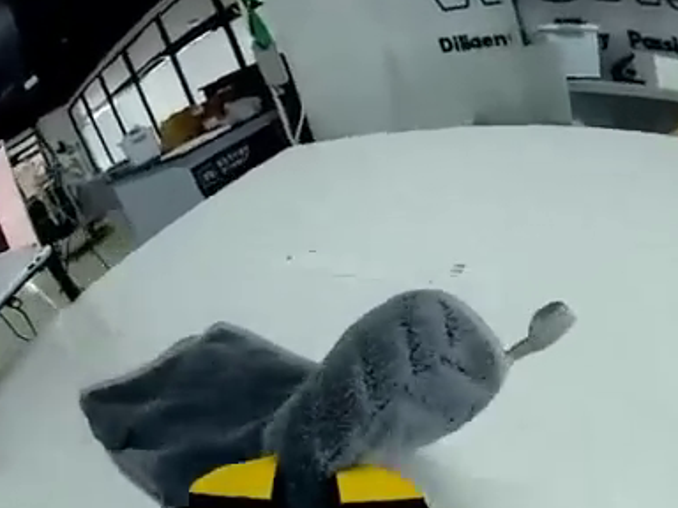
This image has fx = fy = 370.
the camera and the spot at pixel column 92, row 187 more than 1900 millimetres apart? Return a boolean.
True
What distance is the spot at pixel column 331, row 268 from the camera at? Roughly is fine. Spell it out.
Three hundred eighty-three millimetres
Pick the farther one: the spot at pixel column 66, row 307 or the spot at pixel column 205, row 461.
The spot at pixel column 66, row 307
